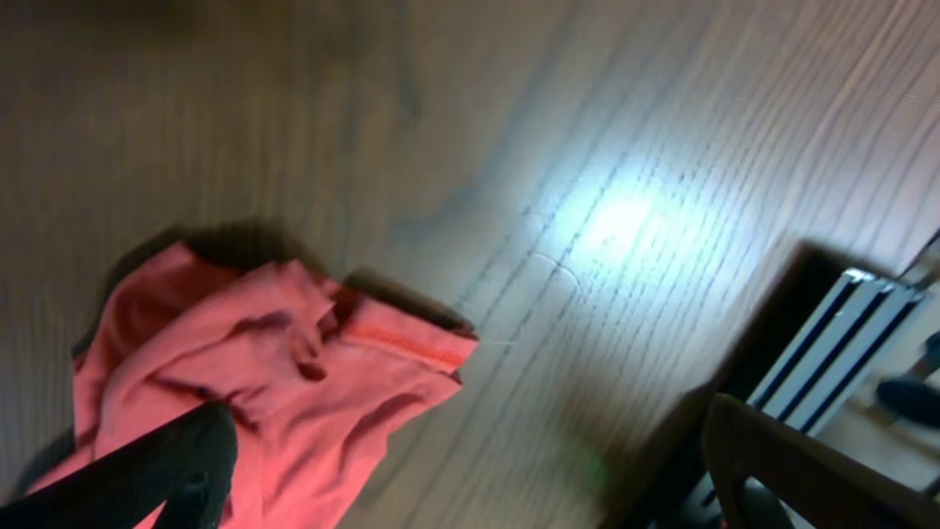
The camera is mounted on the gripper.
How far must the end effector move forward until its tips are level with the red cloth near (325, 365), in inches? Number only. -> 4.1
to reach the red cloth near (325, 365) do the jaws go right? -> No
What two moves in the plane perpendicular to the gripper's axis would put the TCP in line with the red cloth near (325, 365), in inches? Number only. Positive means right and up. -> -2.5, -2.4
